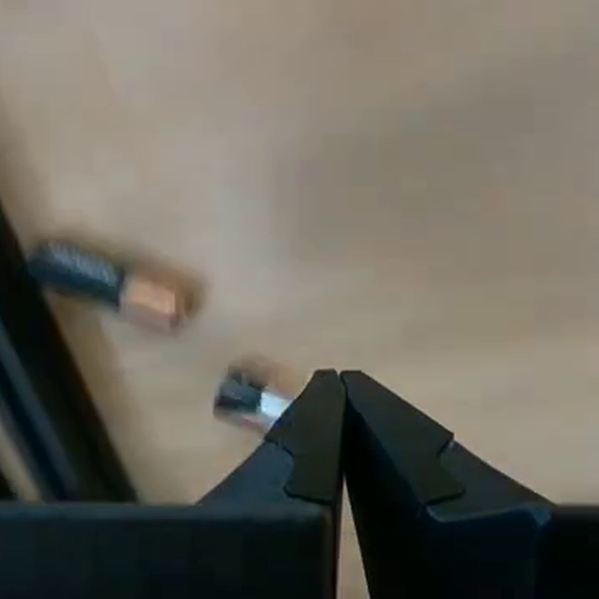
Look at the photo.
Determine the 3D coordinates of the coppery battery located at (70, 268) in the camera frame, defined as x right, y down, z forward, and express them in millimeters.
(-70, -11, 166)
